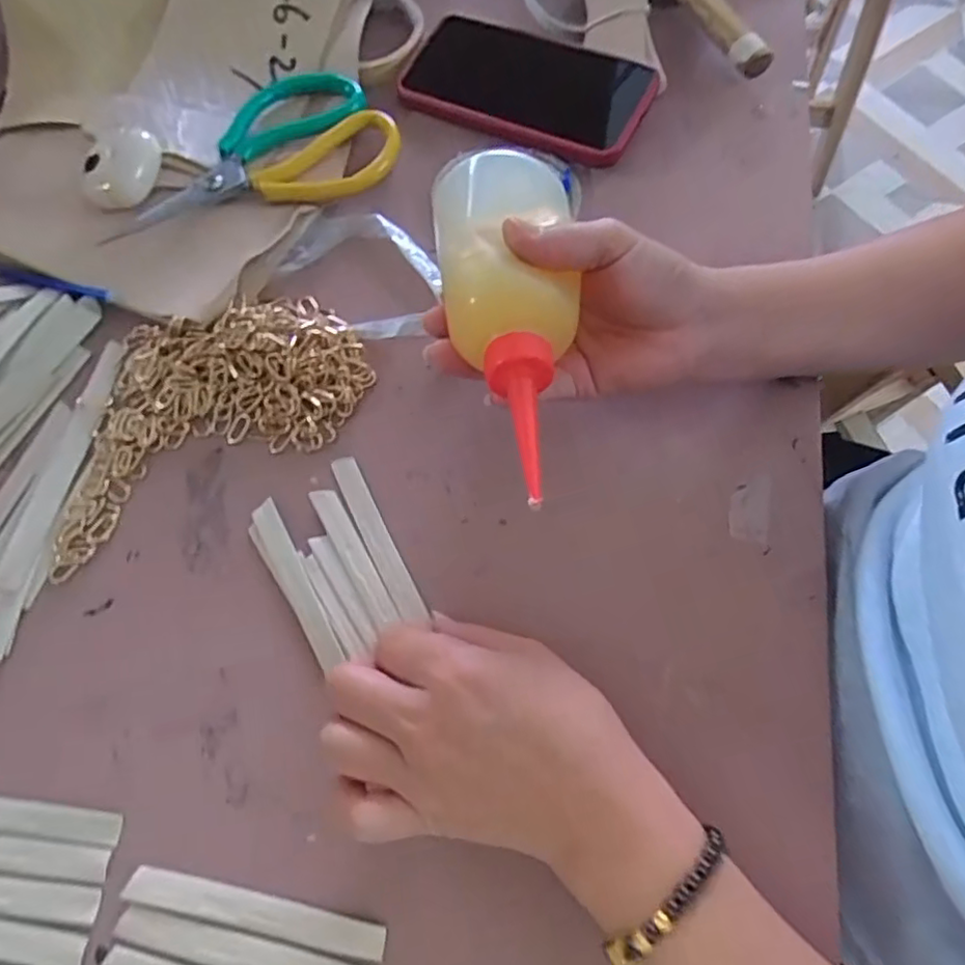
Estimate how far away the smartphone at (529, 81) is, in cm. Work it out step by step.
Opposite edges: (416, 54), (640, 124)
True size across the view ≈ 15.9 cm
Size in pixels = sqrt((640 - 416)^2 + (124 - 54)^2) = 235 px
Focal length ≈ 650 px
Depth = focal length * true size / size in pixels = 650 * 15.9 / 235 = 44.0 cm
